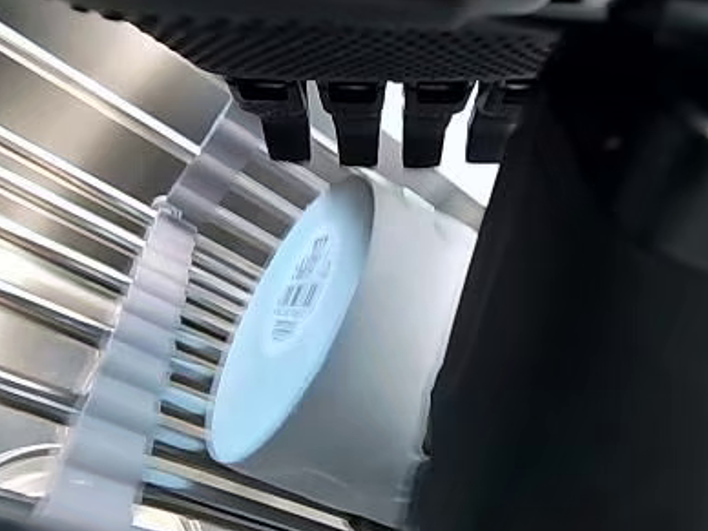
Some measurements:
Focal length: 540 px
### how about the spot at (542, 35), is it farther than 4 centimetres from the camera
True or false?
True.

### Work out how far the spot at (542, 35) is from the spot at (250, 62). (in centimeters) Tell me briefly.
Roughly 4.2 centimetres.

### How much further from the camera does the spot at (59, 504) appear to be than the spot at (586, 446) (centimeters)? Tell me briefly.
Around 7.2 centimetres deeper.

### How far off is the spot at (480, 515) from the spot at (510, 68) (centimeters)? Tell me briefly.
It comes to 5.8 centimetres.

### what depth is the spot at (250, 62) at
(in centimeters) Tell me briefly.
I'd say 8.0 centimetres.

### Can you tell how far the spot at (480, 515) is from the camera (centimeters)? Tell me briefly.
The camera is 6.7 centimetres from the spot at (480, 515).

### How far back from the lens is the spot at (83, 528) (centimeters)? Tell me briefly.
Around 12.7 centimetres.

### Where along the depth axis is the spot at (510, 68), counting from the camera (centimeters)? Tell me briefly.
That's 7.2 centimetres.

